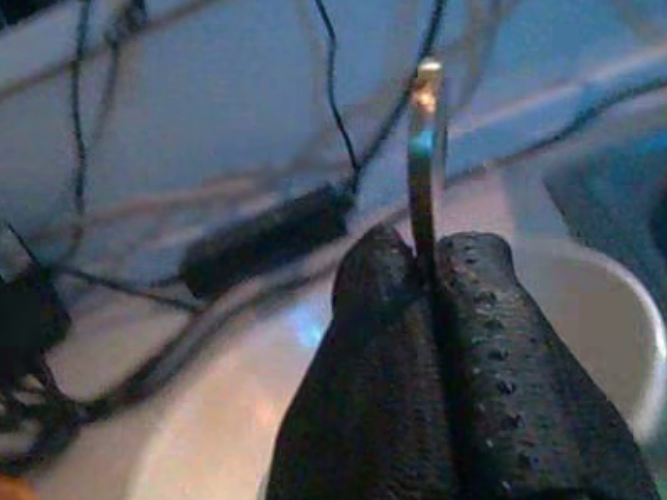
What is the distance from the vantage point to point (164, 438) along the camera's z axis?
0.786 feet

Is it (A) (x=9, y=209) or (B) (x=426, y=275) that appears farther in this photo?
(A) (x=9, y=209)

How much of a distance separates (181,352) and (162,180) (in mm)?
161

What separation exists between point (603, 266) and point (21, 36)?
47.0 centimetres

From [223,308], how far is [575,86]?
1.002 feet

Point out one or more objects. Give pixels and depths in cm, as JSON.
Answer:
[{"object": "thin metal utensil handle", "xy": [425, 152], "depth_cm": 8.8}]

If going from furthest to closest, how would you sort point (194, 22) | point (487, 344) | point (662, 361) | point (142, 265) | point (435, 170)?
point (142, 265)
point (194, 22)
point (662, 361)
point (435, 170)
point (487, 344)

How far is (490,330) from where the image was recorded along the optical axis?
0.071 metres

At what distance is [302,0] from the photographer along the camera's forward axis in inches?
18.72

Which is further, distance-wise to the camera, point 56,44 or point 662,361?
point 56,44

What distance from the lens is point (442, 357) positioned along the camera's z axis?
0.073 meters

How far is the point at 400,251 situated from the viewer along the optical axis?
0.300 ft

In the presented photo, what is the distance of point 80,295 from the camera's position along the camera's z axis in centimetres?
59.5

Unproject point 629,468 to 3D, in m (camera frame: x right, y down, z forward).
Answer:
(0.026, 0.019, 0.058)

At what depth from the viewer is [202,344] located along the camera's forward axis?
17.91 inches

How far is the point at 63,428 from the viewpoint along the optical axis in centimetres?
41.7

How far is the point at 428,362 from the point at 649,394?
10.3 centimetres

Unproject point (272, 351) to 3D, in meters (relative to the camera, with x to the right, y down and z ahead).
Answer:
(-0.023, 0.039, 0.269)
